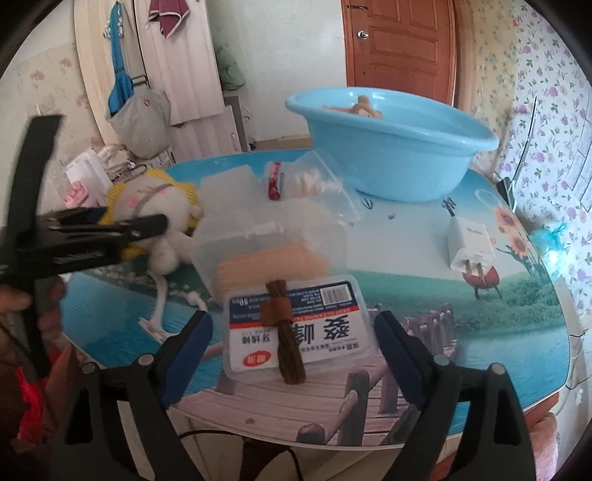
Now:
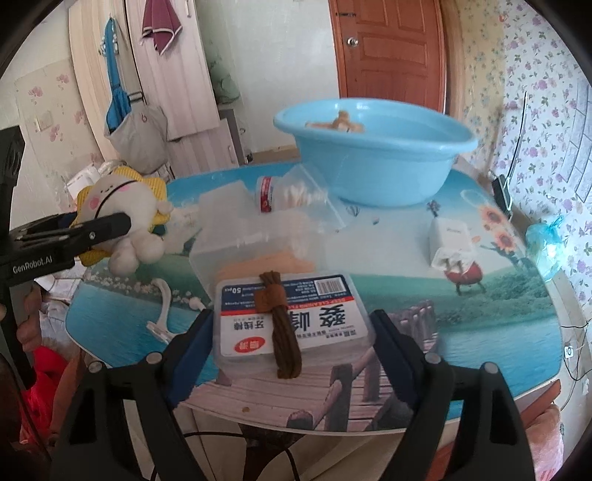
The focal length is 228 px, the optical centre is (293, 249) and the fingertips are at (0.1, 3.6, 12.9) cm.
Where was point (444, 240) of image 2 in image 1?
[466, 240]
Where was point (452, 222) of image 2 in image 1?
[471, 222]
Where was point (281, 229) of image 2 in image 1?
[293, 219]
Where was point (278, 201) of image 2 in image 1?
[290, 188]
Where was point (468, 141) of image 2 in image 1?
[489, 140]
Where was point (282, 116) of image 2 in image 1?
[295, 99]
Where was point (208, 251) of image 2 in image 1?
[212, 241]
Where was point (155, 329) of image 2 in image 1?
[149, 327]
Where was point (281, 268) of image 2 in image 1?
[292, 265]
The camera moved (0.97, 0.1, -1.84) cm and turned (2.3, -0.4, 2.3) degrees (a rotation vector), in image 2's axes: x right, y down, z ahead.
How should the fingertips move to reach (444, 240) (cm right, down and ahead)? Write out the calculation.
Match in image 1: (466, 240)
Lens distortion: too large to triangulate
Depth: about 15.6 cm
Right of the camera: about 12.4 cm
Down from the camera: about -0.8 cm
Offset = (right, down, depth) - fingertips = (12.4, -0.8, 15.6) - (0.1, 3.6, 12.9) = (12.3, -4.4, 2.7) cm
Is that point where the fingertips would close? no
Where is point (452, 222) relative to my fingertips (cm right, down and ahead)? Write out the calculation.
Match in image 1: (471, 222)
Lens distortion: too large to triangulate
Depth: about 16.9 cm
Right of the camera: about 14.5 cm
Down from the camera: about -2.4 cm
Offset = (right, down, depth) - fingertips = (14.5, -2.4, 16.9) - (0.1, 3.6, 12.9) = (14.4, -6.0, 4.0) cm
Is that point where the fingertips would close? no
